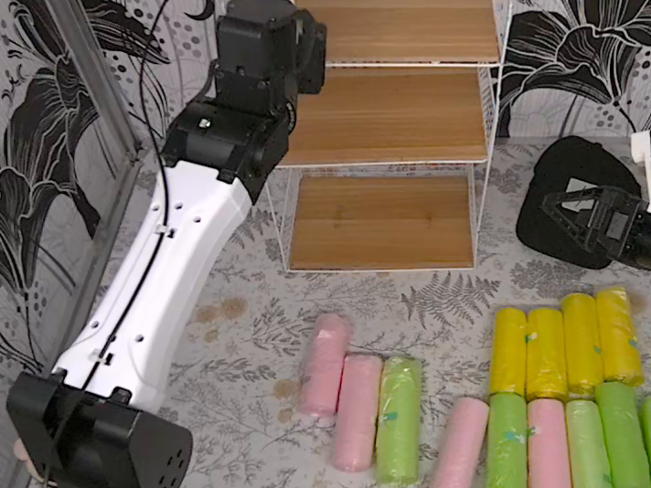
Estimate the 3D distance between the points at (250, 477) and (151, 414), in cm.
44.8
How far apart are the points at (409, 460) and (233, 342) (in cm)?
31.7
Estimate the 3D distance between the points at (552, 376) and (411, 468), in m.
0.22
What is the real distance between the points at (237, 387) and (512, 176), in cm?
58.2
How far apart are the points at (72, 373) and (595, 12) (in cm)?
92.0
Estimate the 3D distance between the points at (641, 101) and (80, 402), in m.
1.03
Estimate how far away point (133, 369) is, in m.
0.45
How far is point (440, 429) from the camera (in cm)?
89.2
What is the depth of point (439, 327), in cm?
99.5
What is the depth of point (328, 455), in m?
0.87
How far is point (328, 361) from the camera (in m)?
0.92
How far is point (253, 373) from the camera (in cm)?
95.2
